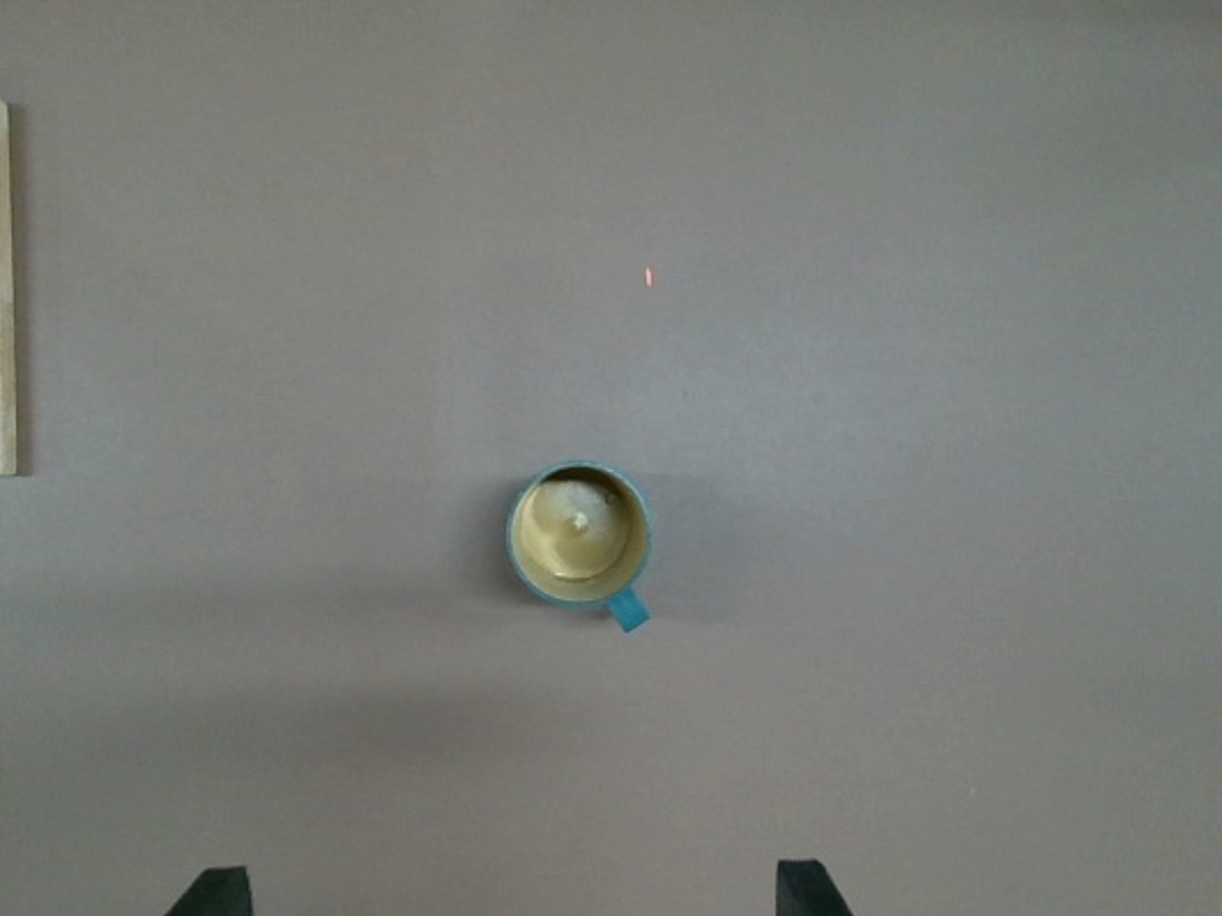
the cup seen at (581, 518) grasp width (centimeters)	9.1
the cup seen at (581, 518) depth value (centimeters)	58.6
